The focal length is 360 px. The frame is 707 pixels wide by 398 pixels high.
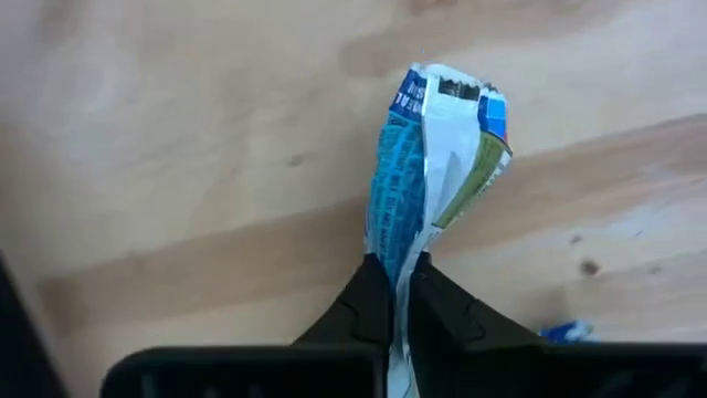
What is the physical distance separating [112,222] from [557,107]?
0.657 ft

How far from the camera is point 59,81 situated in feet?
0.50

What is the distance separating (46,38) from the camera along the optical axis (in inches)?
5.90

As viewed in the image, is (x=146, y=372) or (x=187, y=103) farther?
(x=187, y=103)

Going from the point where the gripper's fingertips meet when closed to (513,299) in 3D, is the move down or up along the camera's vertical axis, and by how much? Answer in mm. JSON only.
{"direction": "down", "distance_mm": 24}

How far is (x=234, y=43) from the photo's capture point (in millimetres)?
145

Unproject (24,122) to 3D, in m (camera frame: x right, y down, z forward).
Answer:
(-0.145, -0.035, 0.155)

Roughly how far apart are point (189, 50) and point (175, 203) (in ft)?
0.22

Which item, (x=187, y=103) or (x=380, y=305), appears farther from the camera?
(x=187, y=103)

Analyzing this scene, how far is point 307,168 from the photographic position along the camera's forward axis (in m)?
0.15

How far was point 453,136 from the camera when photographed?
0.09 m

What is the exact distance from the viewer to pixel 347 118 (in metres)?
0.15

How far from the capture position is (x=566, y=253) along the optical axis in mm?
151

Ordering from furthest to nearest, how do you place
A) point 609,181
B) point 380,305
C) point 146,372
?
point 609,181 → point 380,305 → point 146,372

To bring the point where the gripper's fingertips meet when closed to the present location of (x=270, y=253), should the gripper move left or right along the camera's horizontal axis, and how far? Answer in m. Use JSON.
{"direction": "left", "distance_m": 0.050}

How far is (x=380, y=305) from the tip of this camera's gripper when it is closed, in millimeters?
39

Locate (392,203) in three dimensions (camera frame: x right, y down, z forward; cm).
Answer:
(0.9, 0.0, 8.9)

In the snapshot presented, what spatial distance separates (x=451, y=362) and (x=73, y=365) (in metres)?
0.21

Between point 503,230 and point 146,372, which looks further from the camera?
point 503,230

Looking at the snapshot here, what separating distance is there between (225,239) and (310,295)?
4.8 centimetres

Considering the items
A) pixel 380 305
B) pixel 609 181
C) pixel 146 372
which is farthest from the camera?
pixel 609 181

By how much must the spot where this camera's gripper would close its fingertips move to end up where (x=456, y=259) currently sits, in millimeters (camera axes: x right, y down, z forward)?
(33, 5, 45)

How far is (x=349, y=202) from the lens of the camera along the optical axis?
0.16 meters

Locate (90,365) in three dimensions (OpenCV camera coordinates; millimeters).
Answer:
(-138, 84, 183)

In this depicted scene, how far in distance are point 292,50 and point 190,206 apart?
0.08 metres

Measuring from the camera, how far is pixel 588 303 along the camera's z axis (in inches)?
6.13

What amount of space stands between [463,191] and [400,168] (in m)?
0.02
